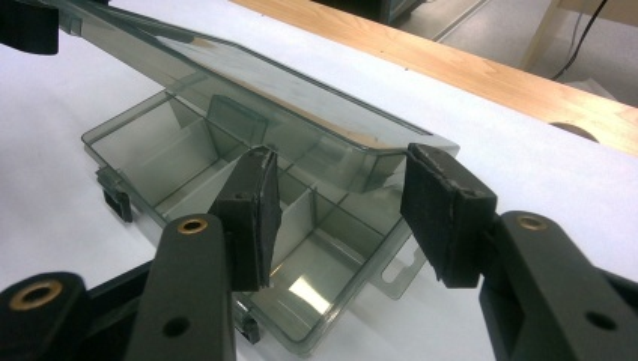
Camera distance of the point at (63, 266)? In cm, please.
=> 20.1
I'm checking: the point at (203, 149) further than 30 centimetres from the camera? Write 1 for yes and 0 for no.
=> 0
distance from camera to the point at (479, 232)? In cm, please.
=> 7.4
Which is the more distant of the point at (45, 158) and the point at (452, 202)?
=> point at (45, 158)
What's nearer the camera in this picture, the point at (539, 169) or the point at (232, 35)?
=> point at (539, 169)
